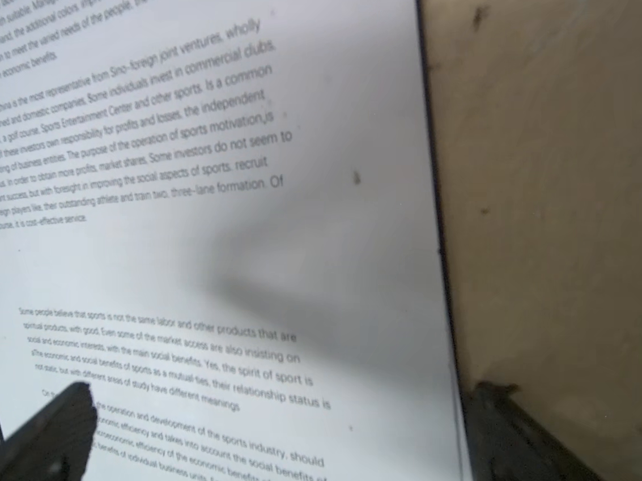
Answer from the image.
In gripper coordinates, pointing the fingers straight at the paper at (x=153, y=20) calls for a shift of 3.7cm left and 7.9cm up.
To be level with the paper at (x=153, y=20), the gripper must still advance 6.3cm.
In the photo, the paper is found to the left of the gripper.
